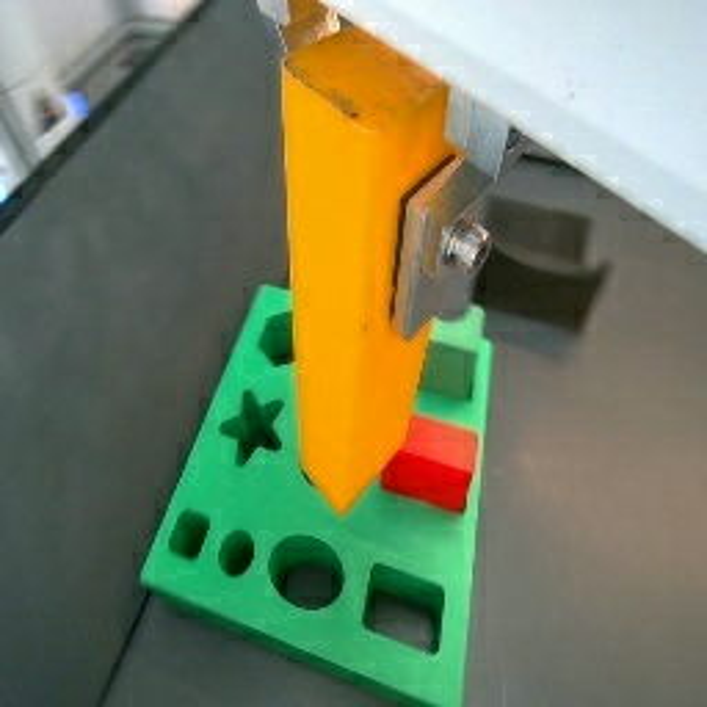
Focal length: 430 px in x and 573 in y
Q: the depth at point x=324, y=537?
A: 31.8 cm
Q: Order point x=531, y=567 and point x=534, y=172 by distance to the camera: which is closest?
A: Point x=531, y=567
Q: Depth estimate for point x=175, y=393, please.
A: 39.3 cm
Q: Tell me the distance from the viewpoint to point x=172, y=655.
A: 33.0 cm
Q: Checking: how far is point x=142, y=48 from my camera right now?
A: 93.7 cm
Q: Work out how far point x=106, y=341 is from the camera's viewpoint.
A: 35.8 cm
